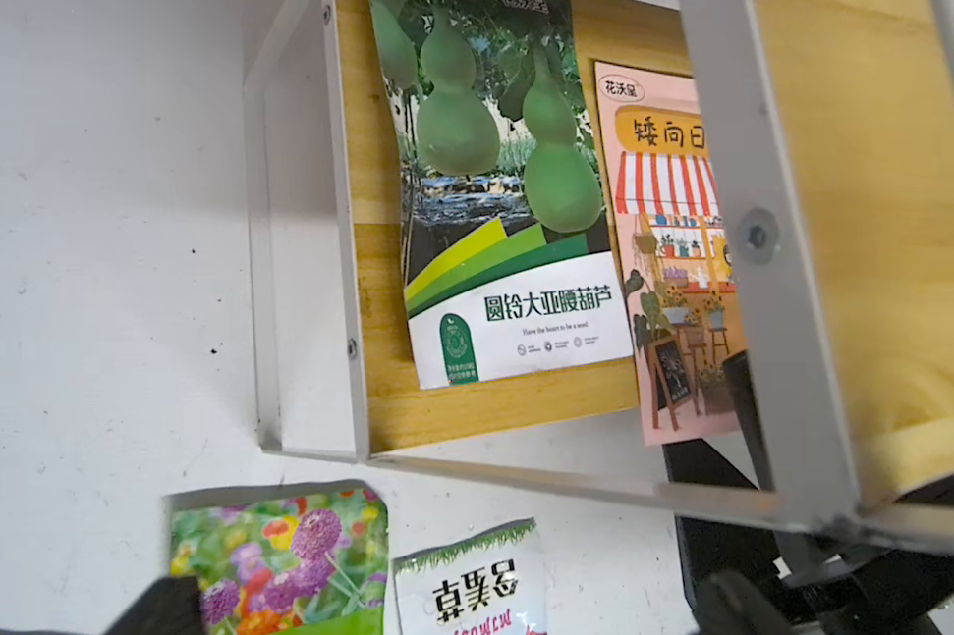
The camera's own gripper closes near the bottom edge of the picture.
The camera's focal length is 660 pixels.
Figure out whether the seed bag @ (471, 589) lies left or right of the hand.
right
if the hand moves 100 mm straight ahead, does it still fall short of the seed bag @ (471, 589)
yes
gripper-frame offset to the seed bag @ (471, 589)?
right by 13 mm; down by 282 mm; forward by 206 mm
